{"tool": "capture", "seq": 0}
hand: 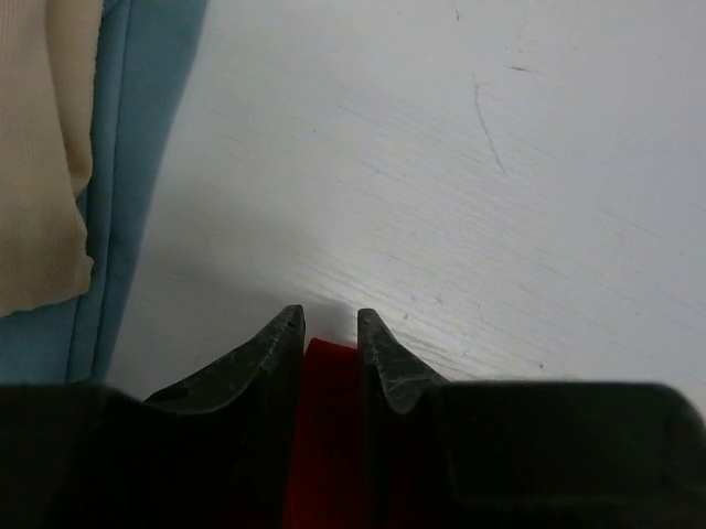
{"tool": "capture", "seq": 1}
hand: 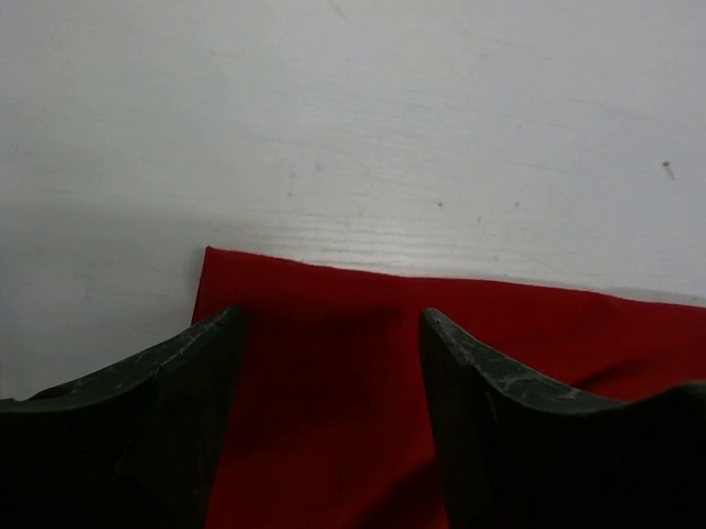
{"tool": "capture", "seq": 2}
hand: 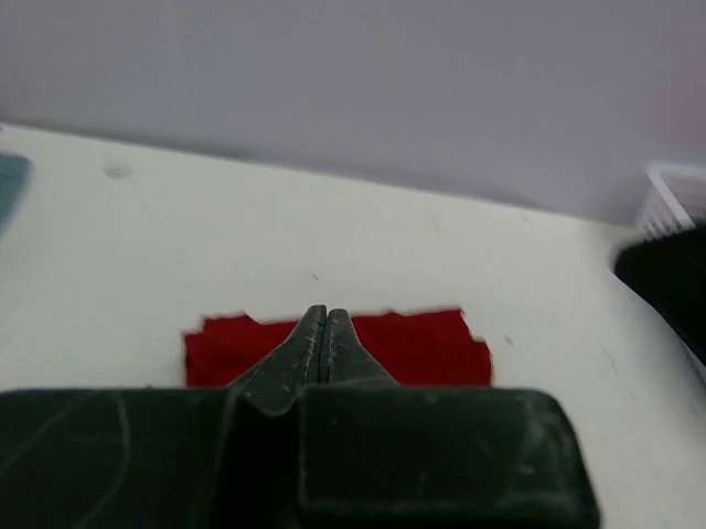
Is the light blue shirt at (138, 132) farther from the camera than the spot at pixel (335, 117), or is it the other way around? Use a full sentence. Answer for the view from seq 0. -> Depth comparison of the light blue shirt at (138, 132) and the spot at pixel (335, 117): the farther is the spot at pixel (335, 117).
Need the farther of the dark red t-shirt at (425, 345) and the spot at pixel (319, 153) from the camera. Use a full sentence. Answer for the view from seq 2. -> Between the dark red t-shirt at (425, 345) and the spot at pixel (319, 153), the more distant from the lens is the spot at pixel (319, 153).
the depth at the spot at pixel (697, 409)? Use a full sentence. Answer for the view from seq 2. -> Measured from the camera, the spot at pixel (697, 409) is 0.415 m away.
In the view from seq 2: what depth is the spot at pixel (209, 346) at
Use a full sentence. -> The depth of the spot at pixel (209, 346) is 0.362 m.
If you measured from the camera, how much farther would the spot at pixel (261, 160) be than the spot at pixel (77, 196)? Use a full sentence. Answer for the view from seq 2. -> The distance from the camera to the spot at pixel (261, 160) minus the distance to the spot at pixel (77, 196) comes out to 0.112 m.
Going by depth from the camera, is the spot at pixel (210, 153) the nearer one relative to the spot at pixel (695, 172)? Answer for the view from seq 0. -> Yes.
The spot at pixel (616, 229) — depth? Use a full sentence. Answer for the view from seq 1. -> The distance from the camera to the spot at pixel (616, 229) comes out to 0.205 m.
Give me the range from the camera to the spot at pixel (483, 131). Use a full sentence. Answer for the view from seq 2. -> The spot at pixel (483, 131) lies at roughly 0.521 m from the camera.
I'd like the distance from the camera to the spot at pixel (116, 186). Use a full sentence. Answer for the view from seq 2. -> Along the camera's viewing axis, the spot at pixel (116, 186) is 0.469 m out.
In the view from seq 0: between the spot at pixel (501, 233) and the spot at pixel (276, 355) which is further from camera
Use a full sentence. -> Of the spot at pixel (501, 233) and the spot at pixel (276, 355), the one with the larger depth is the spot at pixel (501, 233).
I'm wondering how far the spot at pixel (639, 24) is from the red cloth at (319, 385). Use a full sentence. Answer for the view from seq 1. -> The segment joining the red cloth at (319, 385) and the spot at pixel (639, 24) has a length of 0.230 m.
